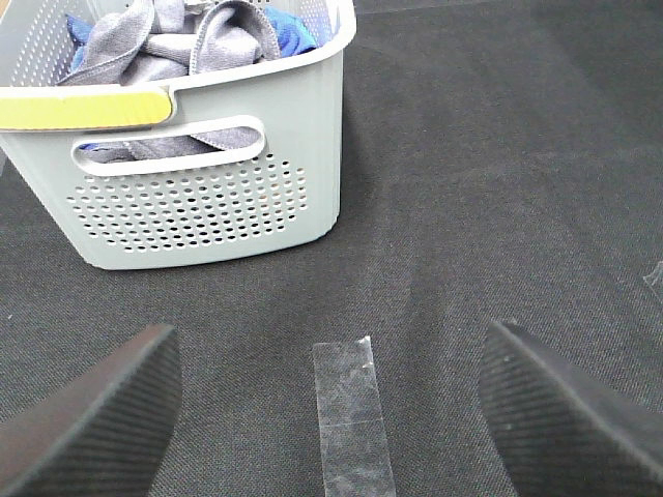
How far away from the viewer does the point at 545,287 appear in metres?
0.42

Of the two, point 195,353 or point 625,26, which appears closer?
point 195,353

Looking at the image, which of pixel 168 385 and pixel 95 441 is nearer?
pixel 95 441

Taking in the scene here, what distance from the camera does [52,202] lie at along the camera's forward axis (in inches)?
14.32

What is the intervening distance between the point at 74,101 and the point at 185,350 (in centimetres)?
19.5

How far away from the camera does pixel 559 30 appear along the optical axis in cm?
66.7

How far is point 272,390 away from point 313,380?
0.097ft

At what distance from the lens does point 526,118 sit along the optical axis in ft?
1.82

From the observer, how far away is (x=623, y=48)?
637 millimetres

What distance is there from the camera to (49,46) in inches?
18.58

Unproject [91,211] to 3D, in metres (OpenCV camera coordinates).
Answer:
(-0.171, -0.010, 0.371)

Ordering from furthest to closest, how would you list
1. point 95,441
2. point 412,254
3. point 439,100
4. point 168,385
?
point 439,100 > point 412,254 > point 168,385 > point 95,441

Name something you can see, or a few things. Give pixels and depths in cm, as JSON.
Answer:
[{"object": "grey perforated basket", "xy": [206, 198], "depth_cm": 37.3}, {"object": "bright blue cloth", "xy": [290, 26], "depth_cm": 55.1}, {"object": "slate-grey towel", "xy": [167, 47], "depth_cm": 45.2}]

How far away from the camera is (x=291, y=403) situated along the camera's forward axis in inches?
14.22

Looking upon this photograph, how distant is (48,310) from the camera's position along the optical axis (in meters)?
0.42

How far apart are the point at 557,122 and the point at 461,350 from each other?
11.75 inches

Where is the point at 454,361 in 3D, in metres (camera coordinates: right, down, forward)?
(0.092, 0.100, 0.378)
